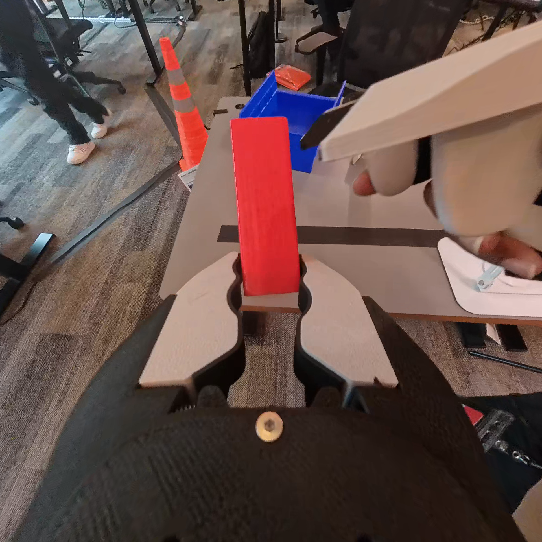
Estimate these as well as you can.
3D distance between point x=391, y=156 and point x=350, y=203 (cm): 43.7
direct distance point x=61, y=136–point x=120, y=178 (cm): 82.8
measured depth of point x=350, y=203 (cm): 54.3
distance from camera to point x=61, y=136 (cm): 189.7
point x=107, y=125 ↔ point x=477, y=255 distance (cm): 270.5
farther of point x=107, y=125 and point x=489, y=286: point x=107, y=125
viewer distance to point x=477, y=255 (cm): 11.6
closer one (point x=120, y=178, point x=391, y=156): point x=391, y=156
